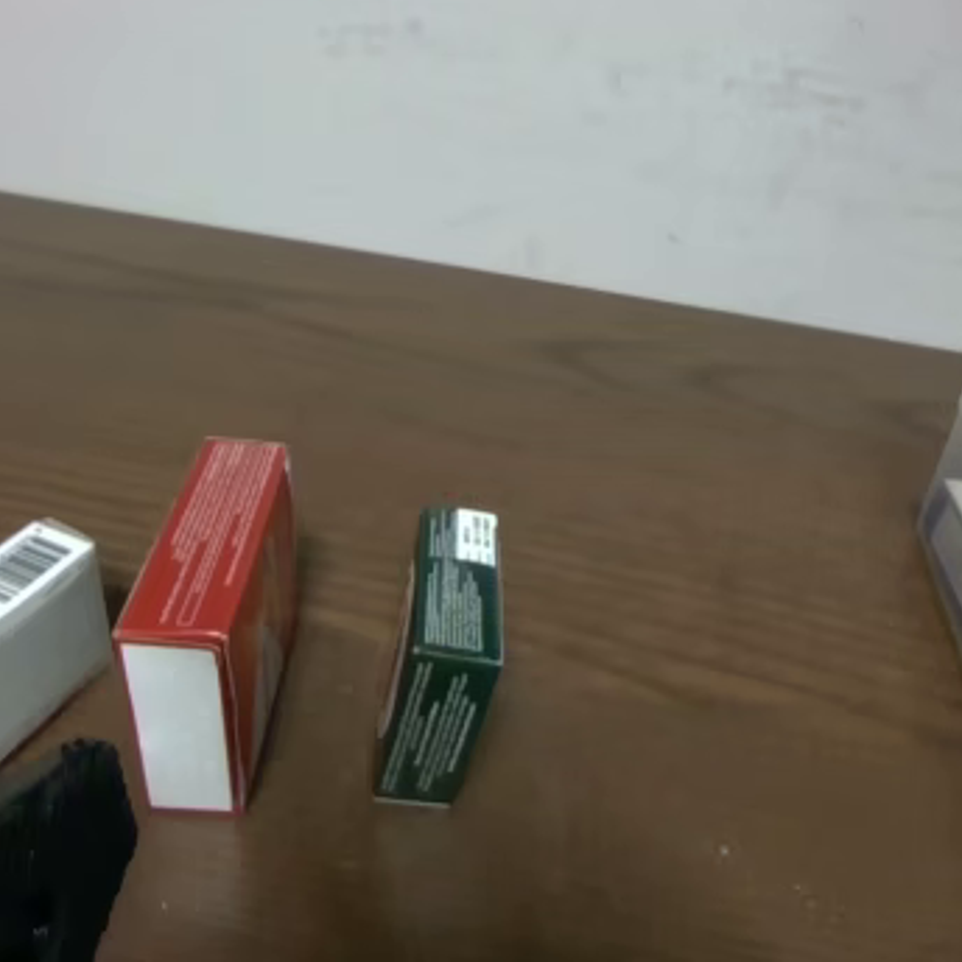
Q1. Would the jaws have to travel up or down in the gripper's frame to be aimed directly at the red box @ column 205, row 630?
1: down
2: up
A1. 1

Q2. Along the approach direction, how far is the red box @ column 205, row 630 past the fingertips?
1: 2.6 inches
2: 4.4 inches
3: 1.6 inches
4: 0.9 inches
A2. 2

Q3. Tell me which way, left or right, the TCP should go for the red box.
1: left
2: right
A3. 1

